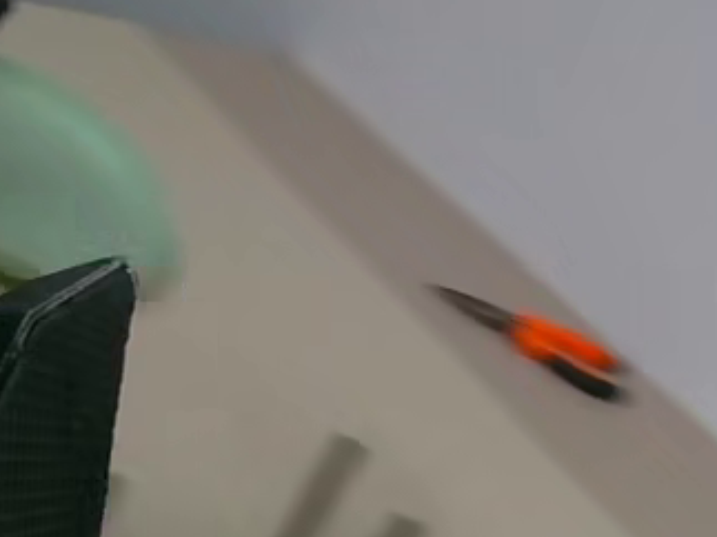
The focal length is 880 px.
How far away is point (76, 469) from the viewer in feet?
0.27

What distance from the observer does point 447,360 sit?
595 mm

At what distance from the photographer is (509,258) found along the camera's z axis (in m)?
0.78

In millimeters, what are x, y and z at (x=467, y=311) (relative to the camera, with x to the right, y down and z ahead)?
(82, 32, 665)

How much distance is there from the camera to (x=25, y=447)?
0.07 meters

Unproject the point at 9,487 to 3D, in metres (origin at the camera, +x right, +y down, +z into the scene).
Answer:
(-0.027, 0.017, 0.068)

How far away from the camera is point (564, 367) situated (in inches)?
25.64

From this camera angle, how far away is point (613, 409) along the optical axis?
64.5 cm

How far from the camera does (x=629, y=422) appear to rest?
639 millimetres

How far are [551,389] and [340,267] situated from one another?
0.17 meters

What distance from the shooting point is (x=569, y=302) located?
0.75 metres

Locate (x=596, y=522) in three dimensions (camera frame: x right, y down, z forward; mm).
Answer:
(139, 148, 519)

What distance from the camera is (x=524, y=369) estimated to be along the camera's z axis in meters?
0.63
